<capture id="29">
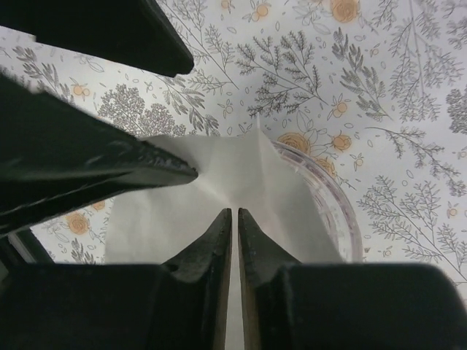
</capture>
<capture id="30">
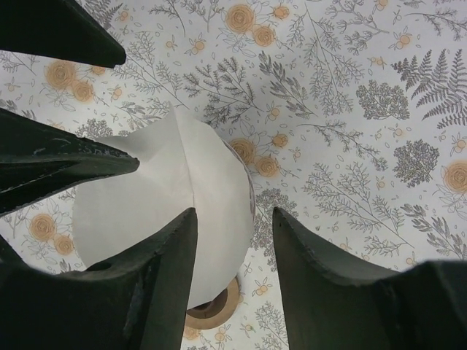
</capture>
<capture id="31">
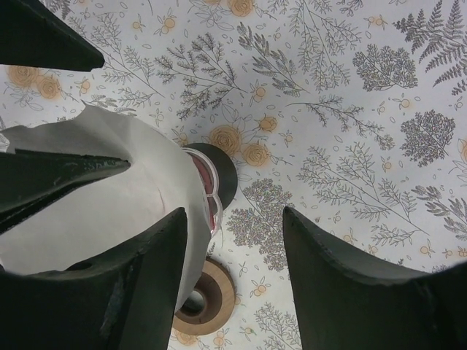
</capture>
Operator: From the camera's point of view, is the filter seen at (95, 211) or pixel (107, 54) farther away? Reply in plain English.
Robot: As for pixel (107, 54) and the filter seen at (95, 211), the farther away is pixel (107, 54).
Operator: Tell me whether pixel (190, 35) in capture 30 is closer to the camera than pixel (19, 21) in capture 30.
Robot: nope
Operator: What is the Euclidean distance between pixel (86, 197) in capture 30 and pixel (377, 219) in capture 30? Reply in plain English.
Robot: In the real scene, pixel (86, 197) in capture 30 and pixel (377, 219) in capture 30 are separated by 348 millimetres, point to point.
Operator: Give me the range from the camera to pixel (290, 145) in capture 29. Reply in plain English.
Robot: Seen from the camera, pixel (290, 145) in capture 29 lies at a depth of 325 millimetres.
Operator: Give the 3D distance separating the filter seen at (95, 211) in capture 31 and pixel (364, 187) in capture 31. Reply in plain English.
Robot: The filter seen at (95, 211) in capture 31 and pixel (364, 187) in capture 31 are 285 millimetres apart.
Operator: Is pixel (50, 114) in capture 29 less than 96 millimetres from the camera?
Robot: yep
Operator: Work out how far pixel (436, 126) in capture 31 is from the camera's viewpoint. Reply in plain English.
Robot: Pixel (436, 126) in capture 31 has a depth from the camera of 318 millimetres.
